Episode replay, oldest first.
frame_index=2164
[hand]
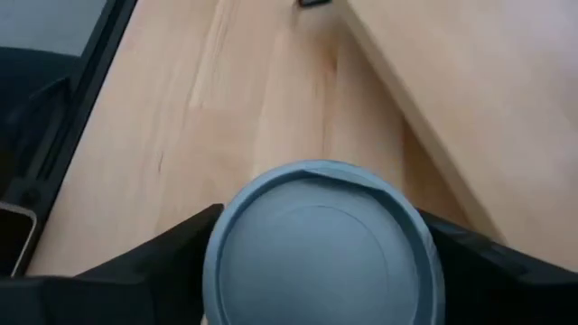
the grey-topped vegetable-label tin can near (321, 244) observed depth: 3.3 inches
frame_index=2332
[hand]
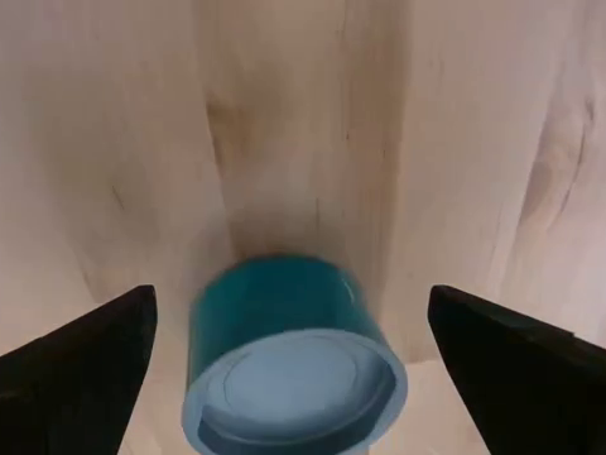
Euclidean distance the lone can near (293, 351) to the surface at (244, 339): 0.6 inches
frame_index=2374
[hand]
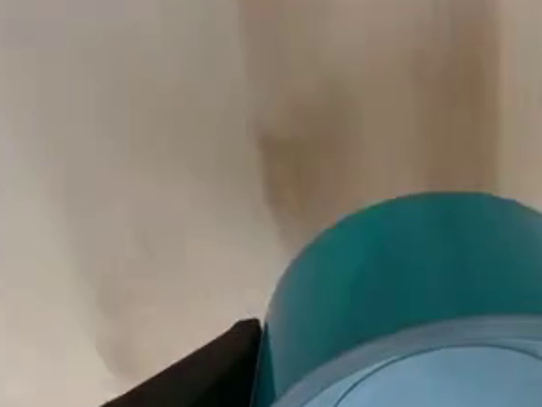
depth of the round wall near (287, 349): 2.8 inches
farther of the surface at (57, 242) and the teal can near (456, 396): the surface at (57, 242)
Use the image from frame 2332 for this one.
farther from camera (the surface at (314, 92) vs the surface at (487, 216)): the surface at (487, 216)
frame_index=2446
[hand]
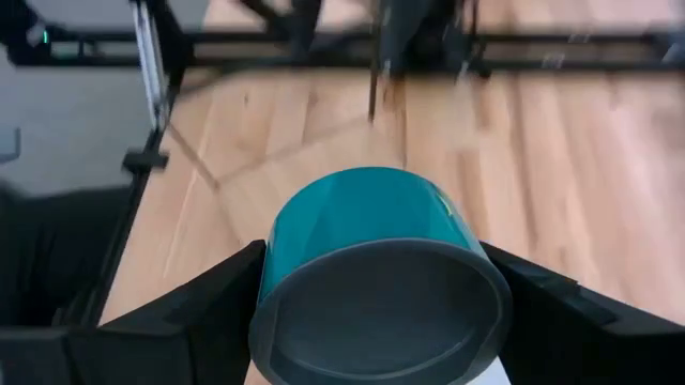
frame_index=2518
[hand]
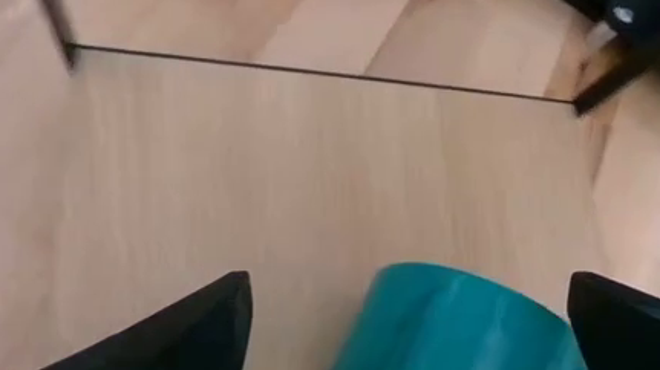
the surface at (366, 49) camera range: 9.8 inches
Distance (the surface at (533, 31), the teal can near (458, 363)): 9.2 inches
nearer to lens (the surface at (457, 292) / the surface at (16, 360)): the surface at (457, 292)
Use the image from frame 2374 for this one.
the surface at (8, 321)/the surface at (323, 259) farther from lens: the surface at (8, 321)
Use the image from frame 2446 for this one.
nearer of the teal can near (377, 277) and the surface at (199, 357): the surface at (199, 357)
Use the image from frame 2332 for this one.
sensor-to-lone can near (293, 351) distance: 3.9 inches
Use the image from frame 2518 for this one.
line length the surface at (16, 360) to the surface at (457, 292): 5.9 inches
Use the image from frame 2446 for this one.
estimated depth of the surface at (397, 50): 18.7 inches
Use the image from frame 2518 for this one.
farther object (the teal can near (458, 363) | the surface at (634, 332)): the teal can near (458, 363)
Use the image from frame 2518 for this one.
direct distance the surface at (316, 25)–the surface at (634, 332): 8.0 inches
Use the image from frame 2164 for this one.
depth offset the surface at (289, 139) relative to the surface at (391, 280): 3.7 inches
